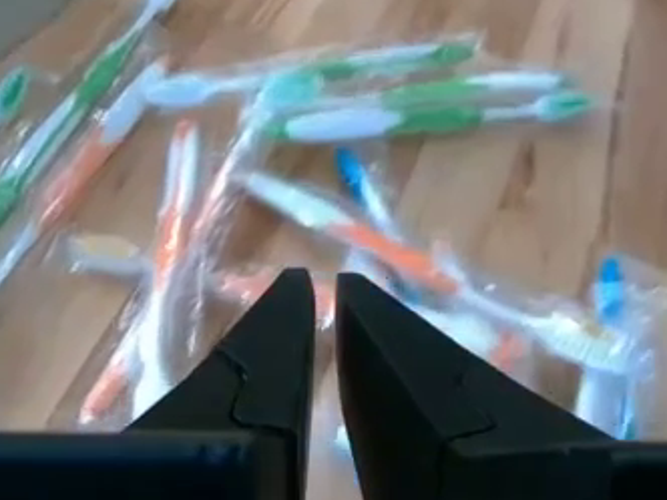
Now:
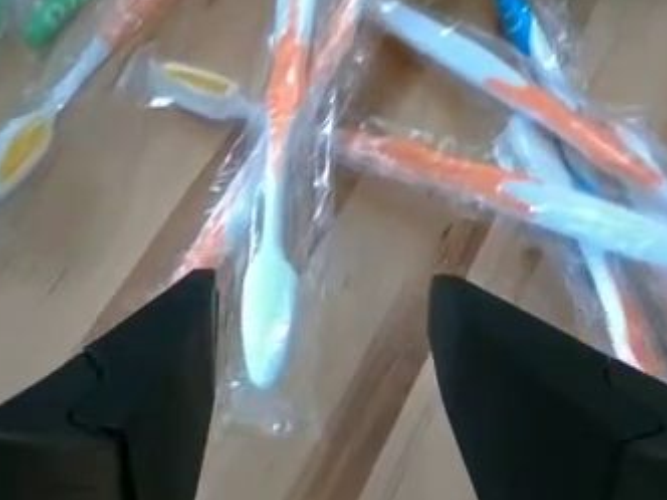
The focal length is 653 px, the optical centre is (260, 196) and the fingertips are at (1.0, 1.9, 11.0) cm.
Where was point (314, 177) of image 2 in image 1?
[189, 313]
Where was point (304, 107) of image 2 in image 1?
[182, 260]
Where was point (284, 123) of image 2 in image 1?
[167, 274]
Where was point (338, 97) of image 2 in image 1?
[210, 250]
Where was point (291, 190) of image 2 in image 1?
[173, 324]
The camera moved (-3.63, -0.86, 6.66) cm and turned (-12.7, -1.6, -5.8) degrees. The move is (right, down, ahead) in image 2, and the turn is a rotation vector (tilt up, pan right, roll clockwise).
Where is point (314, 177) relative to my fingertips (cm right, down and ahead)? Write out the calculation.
Same point in image 1: (189, 313)
Lens distortion: small
Corrected for the turn = (189, 313) rotated by (12.7, 1.6, 5.8) degrees = (204, 160)
Parallax in x = 204 - 314 = -110 px
Pixels from centre = 204 - 260 = -56 px
Depth = (focal length * move right - pixels from centre * move ahead) / parallax = (653 * (-3.63) - (-56) * 6.66) / (-110) = (-2370.39 - (-372.96)) / (-110) = -1997.43 / (-110) = 18.2 cm
Right of the camera = (x - centre x) * depth / focal length = (314 - 260) * 18.2 / 653 = 1.5 cm
Down from the camera = (y - centre y) * depth / focal length = (177 - 196) * 18.2 / 653 = -0.5 cm
From the fingertips = (right, down, depth) - fingertips = (1.5, -0.5, 18.2) - (1.0, 1.9, 11.0) = (0.5, -2.4, 7.2) cm
Between the fingers? no
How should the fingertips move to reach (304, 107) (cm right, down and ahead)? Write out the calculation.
Same point in image 1: (182, 260)
Lens distortion: small
Corrected for the turn = (182, 260) rotated by (12.7, 1.6, 5.8) degrees = (201, 108)
Parallax in x = 201 - 304 = -103 px
Pixels from centre = 201 - 260 = -59 px
Depth = (focal length * move right - pixels from centre * move ahead) / parallax = (653 * (-3.63) - (-59) * 6.66) / (-103) = (-2370.39 - (-392.94)) / (-103) = -1977.45 / (-103) = 19.2 cm
Right of the camera = (x - centre x) * depth / focal length = (304 - 260) * 19.2 / 653 = 1.3 cm
Down from the camera = (y - centre y) * depth / focal length = (107 - 196) * 19.2 / 653 = -2.6 cm
From the fingertips = (right, down, depth) - fingertips = (1.3, -2.6, 19.2) - (1.0, 1.9, 11.0) = (0.3, -4.5, 8.2) cm
Between the fingers? no
